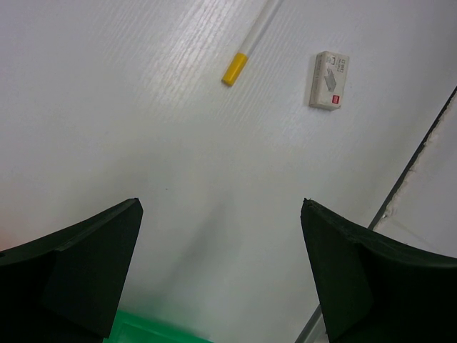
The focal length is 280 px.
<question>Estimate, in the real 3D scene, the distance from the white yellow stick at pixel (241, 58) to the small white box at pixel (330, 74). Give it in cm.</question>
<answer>Approximately 9.5 cm.</answer>
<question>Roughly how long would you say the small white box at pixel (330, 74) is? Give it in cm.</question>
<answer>Approximately 5.7 cm.</answer>
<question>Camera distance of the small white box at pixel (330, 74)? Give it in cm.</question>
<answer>Approximately 28.8 cm.</answer>
